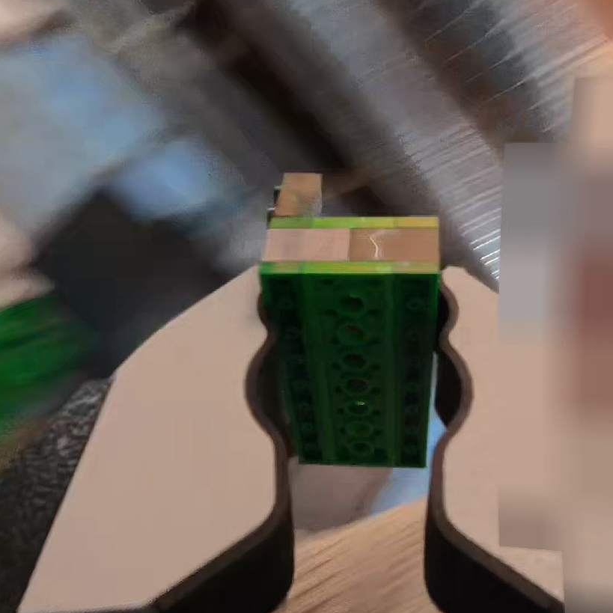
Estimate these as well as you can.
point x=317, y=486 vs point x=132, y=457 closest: point x=132, y=457
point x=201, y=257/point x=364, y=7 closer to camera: point x=364, y=7
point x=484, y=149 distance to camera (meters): 3.0
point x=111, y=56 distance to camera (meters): 3.7
